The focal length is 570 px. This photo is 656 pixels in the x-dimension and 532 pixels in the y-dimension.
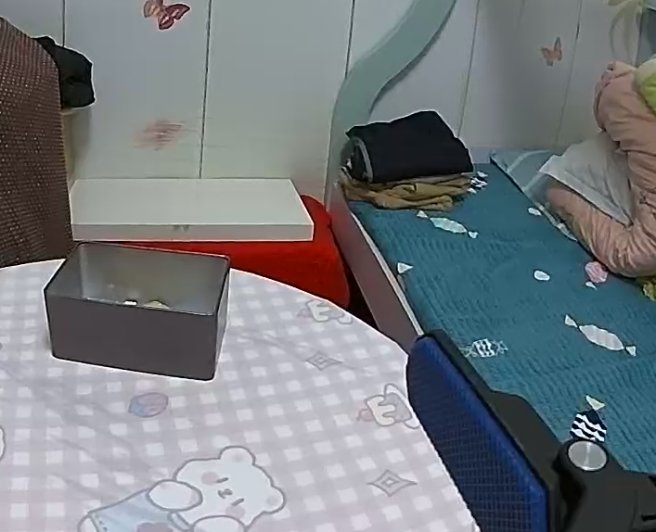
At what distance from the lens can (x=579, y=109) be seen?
1.803m

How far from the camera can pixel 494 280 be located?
122.3cm

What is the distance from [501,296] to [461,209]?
1.313 ft

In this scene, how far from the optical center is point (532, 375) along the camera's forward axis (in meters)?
0.962

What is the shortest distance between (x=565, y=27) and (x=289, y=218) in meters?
1.110

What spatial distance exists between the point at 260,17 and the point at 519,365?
1088mm

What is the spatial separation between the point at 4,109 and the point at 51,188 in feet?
0.916

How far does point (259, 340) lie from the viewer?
521mm

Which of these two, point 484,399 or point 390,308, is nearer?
point 484,399

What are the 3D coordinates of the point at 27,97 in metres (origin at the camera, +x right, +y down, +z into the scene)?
(-0.557, -0.311, 0.933)

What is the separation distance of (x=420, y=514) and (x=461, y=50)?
151.0cm

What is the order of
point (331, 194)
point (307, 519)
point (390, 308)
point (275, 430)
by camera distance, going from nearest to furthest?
point (307, 519), point (275, 430), point (390, 308), point (331, 194)

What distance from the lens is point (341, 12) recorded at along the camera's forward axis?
1.479 metres

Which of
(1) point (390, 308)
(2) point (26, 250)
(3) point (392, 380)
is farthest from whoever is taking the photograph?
(1) point (390, 308)

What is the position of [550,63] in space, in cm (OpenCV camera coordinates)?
(76.0, -61.0, 169.8)

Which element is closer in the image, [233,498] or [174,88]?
[233,498]

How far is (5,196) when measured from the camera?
0.890m

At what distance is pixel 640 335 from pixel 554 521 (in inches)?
47.82

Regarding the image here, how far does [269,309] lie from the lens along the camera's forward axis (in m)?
0.566

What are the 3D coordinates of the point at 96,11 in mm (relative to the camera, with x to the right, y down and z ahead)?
(-589, -669, 1311)

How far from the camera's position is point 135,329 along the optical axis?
0.434m

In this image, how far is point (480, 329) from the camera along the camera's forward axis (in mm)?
1065
